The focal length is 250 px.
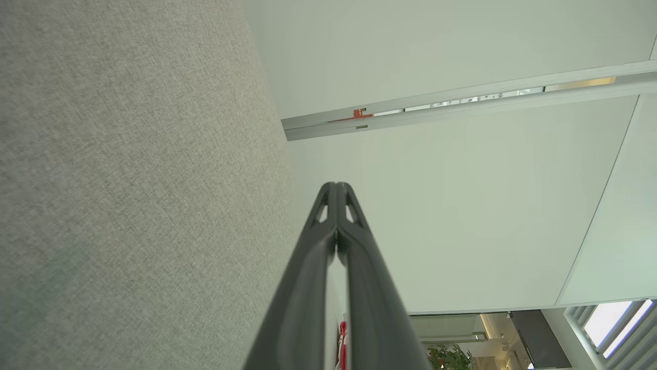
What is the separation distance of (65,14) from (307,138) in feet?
2.14

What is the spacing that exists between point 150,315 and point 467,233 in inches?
38.30

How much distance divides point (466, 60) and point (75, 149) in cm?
74.3

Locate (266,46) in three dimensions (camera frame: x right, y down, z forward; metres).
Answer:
(-0.162, -0.340, 0.651)

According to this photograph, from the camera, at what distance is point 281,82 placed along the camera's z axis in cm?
69.4

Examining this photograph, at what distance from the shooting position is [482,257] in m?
0.95

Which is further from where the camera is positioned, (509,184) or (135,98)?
(509,184)

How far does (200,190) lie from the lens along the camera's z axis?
207 millimetres

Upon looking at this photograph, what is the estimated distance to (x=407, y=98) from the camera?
68.0 centimetres

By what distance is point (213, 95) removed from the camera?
23.8cm

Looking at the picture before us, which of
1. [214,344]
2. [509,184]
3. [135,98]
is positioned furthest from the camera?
[509,184]

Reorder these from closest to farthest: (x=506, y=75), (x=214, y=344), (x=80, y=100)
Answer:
1. (x=80, y=100)
2. (x=214, y=344)
3. (x=506, y=75)

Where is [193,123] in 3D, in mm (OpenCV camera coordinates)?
(-113, -44, 208)

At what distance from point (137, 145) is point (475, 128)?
2.558ft

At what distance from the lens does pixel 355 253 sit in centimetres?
7.1

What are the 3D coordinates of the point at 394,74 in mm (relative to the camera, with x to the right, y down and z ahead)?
(174, -267, 653)

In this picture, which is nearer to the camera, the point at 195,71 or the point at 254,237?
the point at 195,71

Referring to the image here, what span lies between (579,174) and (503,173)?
0.775 feet

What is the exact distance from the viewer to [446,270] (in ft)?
3.28

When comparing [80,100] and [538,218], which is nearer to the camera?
[80,100]

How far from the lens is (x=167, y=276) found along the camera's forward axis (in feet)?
0.55

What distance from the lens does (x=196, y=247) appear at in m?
0.20

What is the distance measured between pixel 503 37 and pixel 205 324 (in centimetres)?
79.3
